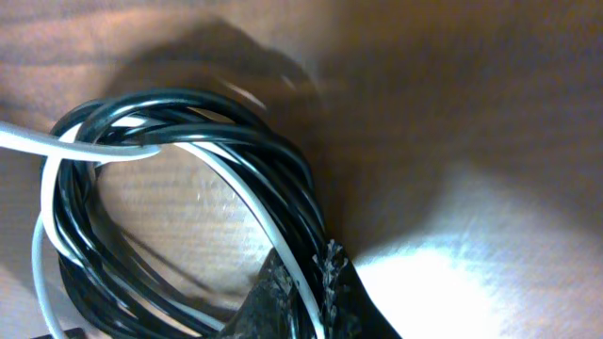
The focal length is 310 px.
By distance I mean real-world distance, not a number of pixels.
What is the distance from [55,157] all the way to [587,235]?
0.16 metres

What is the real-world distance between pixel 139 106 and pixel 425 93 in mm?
76

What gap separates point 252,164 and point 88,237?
8.7 cm

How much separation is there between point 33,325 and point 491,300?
0.838 feet

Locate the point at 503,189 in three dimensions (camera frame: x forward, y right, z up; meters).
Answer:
(0.074, 0.050, -0.005)

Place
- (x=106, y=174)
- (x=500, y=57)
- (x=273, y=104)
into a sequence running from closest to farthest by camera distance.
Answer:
(x=500, y=57), (x=273, y=104), (x=106, y=174)

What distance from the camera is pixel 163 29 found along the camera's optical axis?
3.37 inches

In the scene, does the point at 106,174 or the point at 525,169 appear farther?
the point at 106,174

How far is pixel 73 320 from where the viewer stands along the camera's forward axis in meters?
0.17

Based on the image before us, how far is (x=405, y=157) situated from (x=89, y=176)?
115 mm

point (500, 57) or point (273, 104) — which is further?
point (273, 104)

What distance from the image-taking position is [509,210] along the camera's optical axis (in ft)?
0.25

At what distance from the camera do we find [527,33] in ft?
0.20

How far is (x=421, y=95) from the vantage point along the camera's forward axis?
0.235 ft

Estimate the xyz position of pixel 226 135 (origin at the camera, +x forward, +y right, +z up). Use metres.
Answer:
(0.082, -0.019, 0.009)

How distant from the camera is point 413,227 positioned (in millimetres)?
85

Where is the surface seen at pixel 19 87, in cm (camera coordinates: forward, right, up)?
(11.3, -10.4, 3.0)

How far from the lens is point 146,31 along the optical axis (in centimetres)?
8.8

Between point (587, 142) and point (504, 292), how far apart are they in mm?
45

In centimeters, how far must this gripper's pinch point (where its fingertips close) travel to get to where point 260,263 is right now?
2.0

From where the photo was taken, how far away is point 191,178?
0.10 meters

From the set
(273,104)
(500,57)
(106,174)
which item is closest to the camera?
(500,57)

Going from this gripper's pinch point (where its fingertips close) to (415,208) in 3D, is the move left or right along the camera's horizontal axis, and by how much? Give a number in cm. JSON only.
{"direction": "right", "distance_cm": 3.2}

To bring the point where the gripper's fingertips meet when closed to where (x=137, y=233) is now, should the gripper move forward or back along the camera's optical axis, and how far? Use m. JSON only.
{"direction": "forward", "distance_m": 0.030}

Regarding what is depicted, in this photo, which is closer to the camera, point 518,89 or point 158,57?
point 518,89

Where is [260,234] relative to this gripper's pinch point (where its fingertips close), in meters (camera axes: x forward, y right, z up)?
(0.009, -0.013, 0.013)

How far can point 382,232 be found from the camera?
8.9 cm
